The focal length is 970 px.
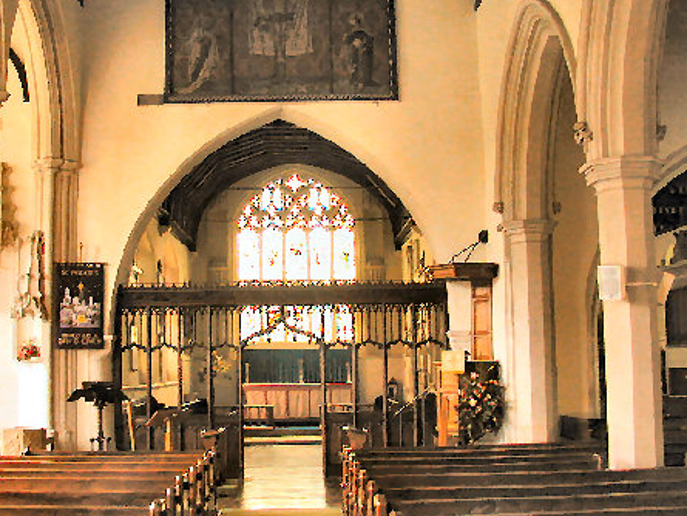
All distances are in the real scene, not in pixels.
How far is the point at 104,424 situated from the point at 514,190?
5.89m

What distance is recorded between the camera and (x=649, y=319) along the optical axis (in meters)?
7.78

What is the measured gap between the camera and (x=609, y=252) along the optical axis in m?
7.97

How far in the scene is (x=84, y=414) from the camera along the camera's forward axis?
12211 millimetres

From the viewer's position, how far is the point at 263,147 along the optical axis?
1993 cm

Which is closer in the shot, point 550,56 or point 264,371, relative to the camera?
point 550,56

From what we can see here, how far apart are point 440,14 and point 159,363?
9.70 meters

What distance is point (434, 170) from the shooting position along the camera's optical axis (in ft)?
42.4

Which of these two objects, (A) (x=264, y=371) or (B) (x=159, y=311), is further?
(A) (x=264, y=371)

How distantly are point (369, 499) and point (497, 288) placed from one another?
620 cm

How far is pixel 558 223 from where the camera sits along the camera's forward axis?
12037 mm

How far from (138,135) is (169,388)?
8271 mm

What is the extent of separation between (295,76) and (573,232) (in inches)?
163

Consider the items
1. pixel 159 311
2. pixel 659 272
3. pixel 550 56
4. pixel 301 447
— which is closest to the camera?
pixel 659 272

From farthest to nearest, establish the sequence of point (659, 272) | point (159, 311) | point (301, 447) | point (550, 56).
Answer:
point (301, 447) → point (159, 311) → point (550, 56) → point (659, 272)

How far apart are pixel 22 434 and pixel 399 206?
445 inches

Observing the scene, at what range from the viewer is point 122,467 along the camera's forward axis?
7535 millimetres

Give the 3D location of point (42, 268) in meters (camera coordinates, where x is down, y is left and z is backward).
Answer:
(0.13, 3.83, -12.20)

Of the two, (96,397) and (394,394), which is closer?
(96,397)

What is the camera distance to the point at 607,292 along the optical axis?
305 inches

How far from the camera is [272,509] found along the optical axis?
956cm

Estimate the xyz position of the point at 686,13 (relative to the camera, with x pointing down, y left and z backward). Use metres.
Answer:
(-2.83, -3.96, -11.48)

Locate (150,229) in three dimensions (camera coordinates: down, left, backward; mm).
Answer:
(-537, 3627, -18117)
